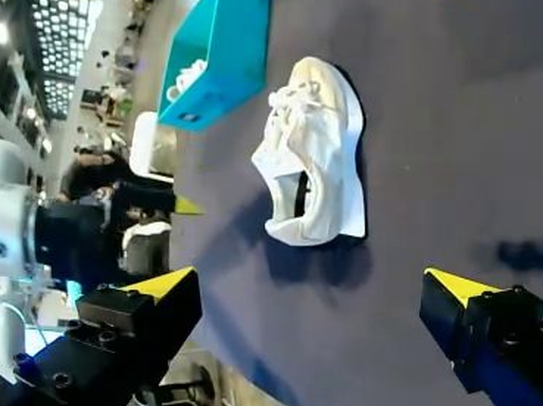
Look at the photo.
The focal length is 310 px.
Do you think the white shoe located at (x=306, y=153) is narrow enough for the gripper fingers if they open to 20 centimetres?
A. No B. Yes
Answer: B
Is the teal shoebox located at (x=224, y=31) supposed to come closer to the camera or go farther from the camera to get to the white shoe?
A. farther B. closer
Answer: B
Where is the teal shoebox relative to the white shoe in the image, left or right?
A. left B. right
Answer: A
Relative to the photo, should the teal shoebox be pushed down or up so it arrives at the white shoe?
A. down B. up
Answer: A
